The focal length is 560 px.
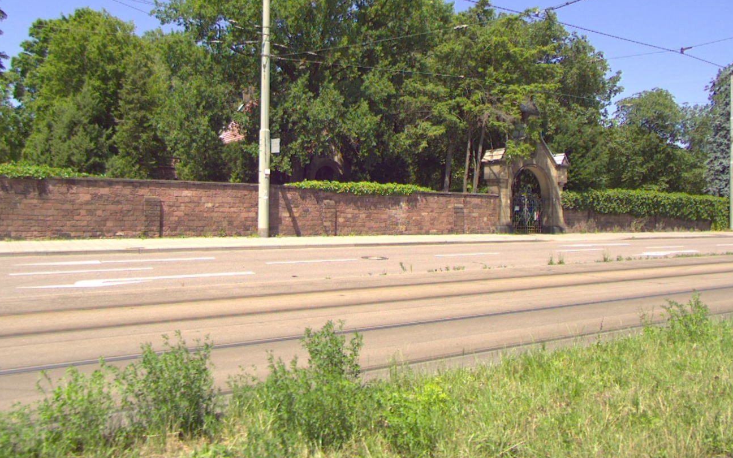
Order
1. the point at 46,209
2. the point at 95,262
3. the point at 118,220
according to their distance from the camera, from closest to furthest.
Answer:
the point at 95,262, the point at 46,209, the point at 118,220

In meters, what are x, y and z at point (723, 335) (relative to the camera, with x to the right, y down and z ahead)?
(3.45, 0.98, 5.95)

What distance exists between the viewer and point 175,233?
62.4 feet

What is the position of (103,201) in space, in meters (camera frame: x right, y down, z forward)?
(-8.84, -0.88, 17.88)

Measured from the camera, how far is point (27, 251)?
1358cm

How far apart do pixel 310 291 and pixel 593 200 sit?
27.7 metres

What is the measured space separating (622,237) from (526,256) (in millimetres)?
11572

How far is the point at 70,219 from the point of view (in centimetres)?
1731

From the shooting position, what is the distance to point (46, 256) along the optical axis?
42.4 ft

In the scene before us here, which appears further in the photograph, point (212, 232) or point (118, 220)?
point (212, 232)

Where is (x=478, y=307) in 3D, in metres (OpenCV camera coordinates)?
(1.66, 1.13, 8.76)

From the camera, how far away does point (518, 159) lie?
29917 millimetres

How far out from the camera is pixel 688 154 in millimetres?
54050

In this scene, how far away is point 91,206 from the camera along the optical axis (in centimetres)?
1765

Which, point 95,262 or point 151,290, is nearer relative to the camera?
point 151,290

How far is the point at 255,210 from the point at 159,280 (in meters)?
10.3

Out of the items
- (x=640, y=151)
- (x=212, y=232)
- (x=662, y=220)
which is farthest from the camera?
(x=640, y=151)

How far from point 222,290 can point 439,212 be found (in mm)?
18470

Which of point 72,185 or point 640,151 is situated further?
point 640,151

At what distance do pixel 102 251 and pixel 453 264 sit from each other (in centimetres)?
929

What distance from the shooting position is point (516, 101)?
30301 millimetres

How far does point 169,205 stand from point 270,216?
4074 mm

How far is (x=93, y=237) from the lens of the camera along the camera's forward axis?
657 inches
